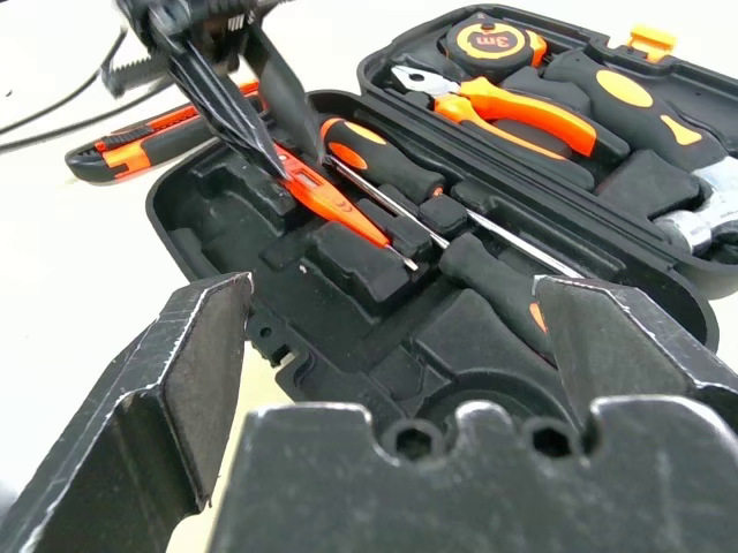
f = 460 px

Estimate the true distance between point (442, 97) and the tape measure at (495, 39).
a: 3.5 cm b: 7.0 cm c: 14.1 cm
b
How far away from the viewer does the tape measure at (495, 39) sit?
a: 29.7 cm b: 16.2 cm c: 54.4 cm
a
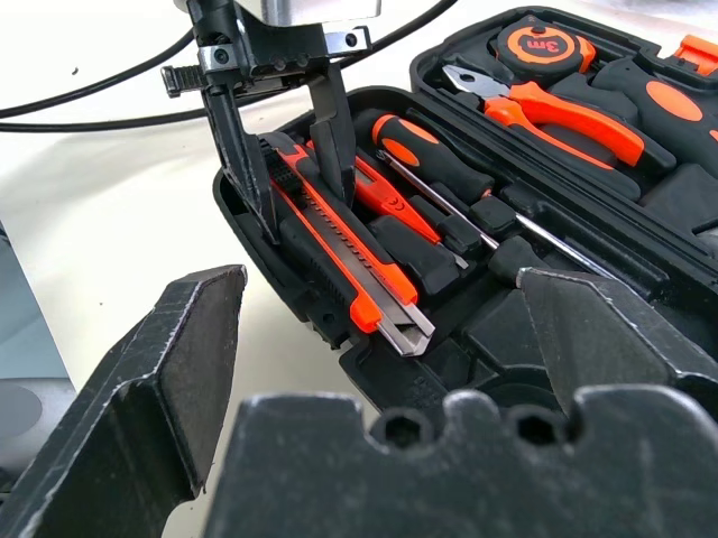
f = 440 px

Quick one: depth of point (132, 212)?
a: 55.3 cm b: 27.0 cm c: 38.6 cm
b
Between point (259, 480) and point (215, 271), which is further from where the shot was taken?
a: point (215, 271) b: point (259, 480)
a
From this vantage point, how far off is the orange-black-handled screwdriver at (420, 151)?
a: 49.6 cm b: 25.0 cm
b
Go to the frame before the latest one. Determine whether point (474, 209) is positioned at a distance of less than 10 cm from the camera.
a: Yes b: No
b
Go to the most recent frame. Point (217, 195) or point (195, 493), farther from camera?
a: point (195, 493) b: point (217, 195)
b
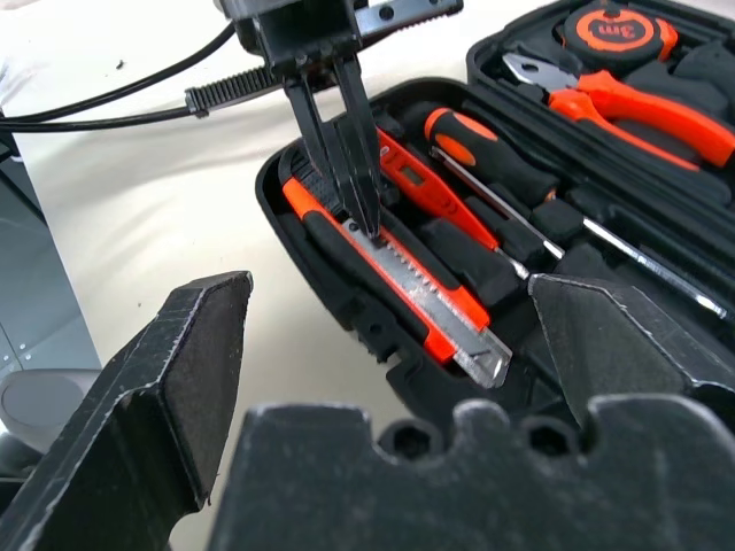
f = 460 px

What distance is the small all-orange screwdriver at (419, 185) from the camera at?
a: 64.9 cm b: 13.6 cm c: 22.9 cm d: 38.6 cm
c
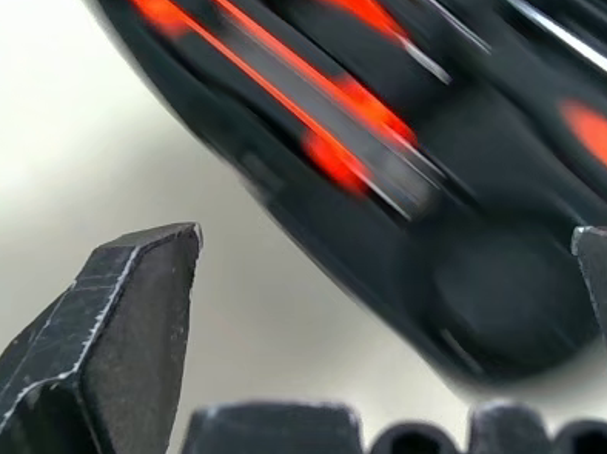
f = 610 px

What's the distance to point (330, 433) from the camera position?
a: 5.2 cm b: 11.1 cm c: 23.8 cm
a
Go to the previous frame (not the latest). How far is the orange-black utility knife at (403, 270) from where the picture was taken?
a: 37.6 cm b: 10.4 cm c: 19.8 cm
c
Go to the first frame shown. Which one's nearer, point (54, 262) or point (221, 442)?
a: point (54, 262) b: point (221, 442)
b
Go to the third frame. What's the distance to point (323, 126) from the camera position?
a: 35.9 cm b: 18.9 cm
b
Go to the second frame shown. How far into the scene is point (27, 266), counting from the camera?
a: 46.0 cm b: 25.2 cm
b
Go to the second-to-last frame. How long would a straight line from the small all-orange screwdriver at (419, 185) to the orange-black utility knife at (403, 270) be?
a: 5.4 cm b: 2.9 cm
a
